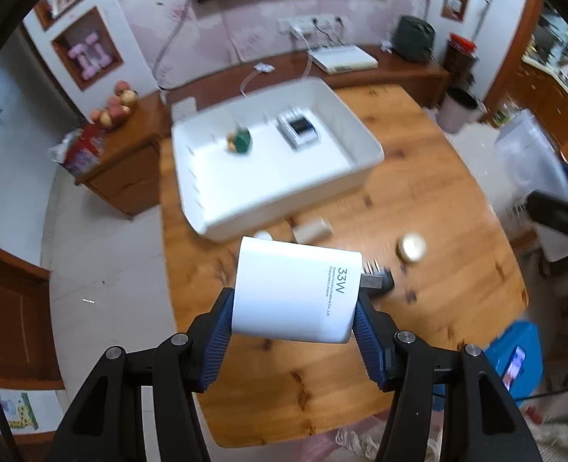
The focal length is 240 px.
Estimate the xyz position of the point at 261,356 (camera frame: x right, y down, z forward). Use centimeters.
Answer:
(-3.4, 18.4, 31.6)

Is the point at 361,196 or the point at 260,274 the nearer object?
the point at 260,274

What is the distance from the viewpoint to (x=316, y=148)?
1.470 ft

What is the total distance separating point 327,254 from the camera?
0.109 m

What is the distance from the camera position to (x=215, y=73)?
1.105m

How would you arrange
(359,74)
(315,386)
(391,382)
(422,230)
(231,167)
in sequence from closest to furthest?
(391,382) < (315,386) < (422,230) < (231,167) < (359,74)

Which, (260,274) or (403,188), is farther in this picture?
(403,188)

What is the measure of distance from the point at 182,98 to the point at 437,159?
120.7 cm

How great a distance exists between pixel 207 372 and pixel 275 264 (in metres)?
0.056

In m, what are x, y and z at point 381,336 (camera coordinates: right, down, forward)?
(0.037, 0.041, 0.080)

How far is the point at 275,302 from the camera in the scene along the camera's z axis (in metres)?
0.104

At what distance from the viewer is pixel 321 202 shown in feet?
1.288

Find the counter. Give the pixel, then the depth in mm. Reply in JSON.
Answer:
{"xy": [424, 157], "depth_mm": 426}

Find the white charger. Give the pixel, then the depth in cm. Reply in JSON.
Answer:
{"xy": [295, 293], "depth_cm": 10.5}

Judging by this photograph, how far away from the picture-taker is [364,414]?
0.264 meters

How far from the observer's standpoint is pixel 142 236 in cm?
116.8

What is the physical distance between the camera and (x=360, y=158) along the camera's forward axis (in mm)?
406

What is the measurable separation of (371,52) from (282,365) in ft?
5.373

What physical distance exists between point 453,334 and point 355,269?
0.344 metres

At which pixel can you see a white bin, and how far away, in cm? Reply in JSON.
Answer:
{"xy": [363, 165], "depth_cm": 32.7}
